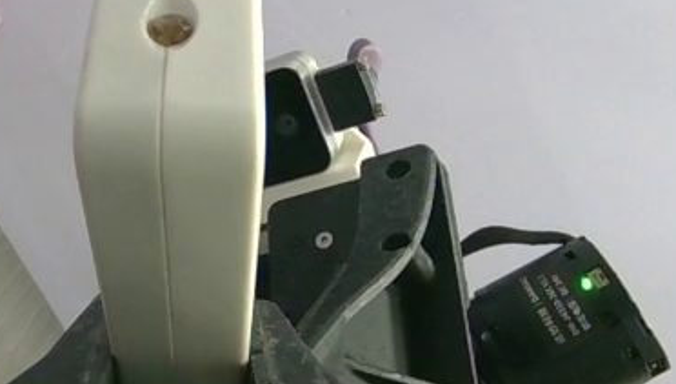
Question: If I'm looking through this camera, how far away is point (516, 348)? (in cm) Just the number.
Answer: 29.4

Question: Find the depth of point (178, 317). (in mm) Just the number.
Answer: 99

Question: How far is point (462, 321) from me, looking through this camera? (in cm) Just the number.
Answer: 22.3

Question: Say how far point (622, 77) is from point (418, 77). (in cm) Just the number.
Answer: 18.5

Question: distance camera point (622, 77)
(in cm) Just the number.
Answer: 77.8

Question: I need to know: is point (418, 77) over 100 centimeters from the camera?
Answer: No

